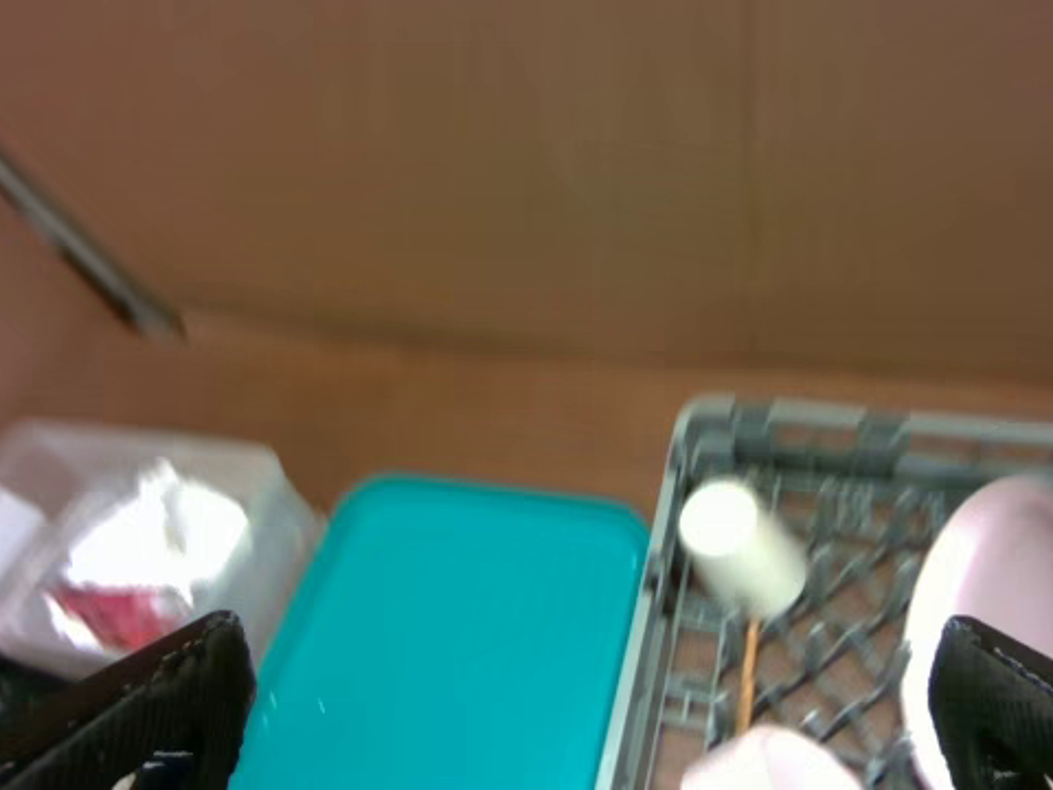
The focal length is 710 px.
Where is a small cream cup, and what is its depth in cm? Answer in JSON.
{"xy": [738, 545], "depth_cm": 47.2}
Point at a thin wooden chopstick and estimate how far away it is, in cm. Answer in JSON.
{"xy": [746, 672], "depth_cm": 50.0}
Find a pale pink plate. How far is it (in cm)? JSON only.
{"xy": [1023, 593], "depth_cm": 40.8}
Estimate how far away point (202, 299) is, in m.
0.897
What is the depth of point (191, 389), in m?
0.863
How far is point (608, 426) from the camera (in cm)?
69.9
